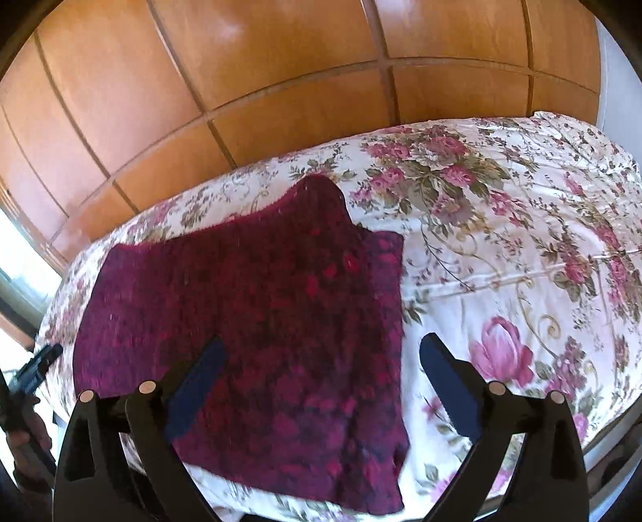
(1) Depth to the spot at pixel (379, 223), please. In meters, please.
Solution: About 0.293 meters.
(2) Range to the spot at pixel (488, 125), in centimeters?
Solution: About 37.5 centimeters.
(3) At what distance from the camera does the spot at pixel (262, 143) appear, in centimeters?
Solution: About 51.8 centimeters.
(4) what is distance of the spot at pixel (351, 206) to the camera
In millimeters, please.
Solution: About 322 millimeters.
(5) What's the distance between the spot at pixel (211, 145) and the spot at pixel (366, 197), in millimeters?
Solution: About 417 millimeters.
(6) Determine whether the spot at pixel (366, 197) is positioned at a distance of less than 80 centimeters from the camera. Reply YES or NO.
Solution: YES.
